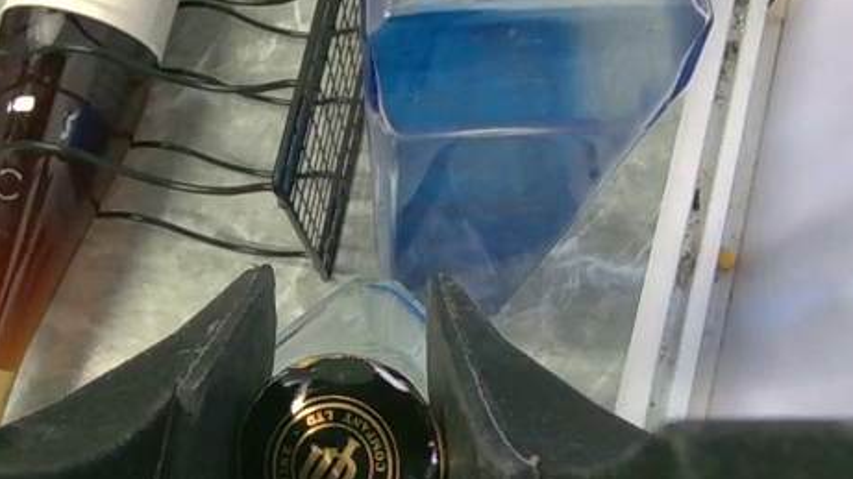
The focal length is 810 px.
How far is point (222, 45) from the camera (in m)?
0.437
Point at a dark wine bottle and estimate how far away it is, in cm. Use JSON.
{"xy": [61, 97], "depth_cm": 35.8}
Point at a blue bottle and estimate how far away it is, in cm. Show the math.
Location: (535, 13)
Edges: (366, 37), (710, 20)
Span in pixels = sqrt((710 - 366)**2 + (37 - 20)**2) = 344 px
Actual span ~ 5.9 cm
Depth = focal length * actual span / span in pixels = 810 * 5.9 / 344 = 13.9 cm
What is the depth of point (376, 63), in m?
0.142
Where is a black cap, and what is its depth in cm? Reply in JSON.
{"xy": [339, 433], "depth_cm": 10.7}
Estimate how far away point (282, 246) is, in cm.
40.5
